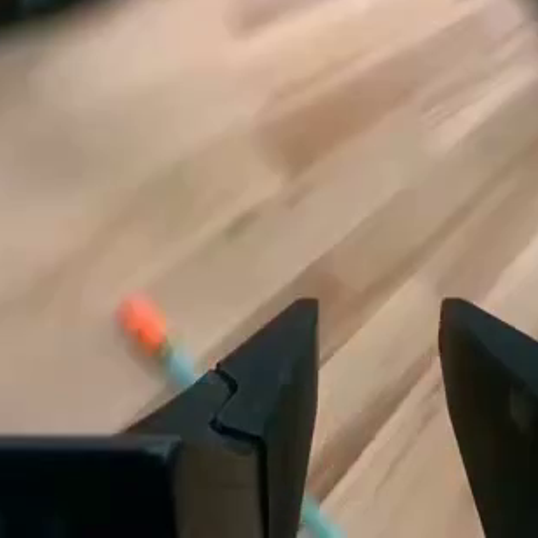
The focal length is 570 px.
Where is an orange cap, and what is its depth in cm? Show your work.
Location: (142, 317)
Opposite edges: (123, 300), (165, 342)
Span in the image = sqrt((165 - 123)^2 + (342 - 300)^2) = 59 px
Actual span: about 2.8 cm
Distance = focal length * actual span / span in the image = 570 * 2.8 / 59 = 27.1 cm
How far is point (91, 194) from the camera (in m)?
0.274
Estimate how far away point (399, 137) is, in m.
0.393
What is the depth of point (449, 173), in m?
0.402
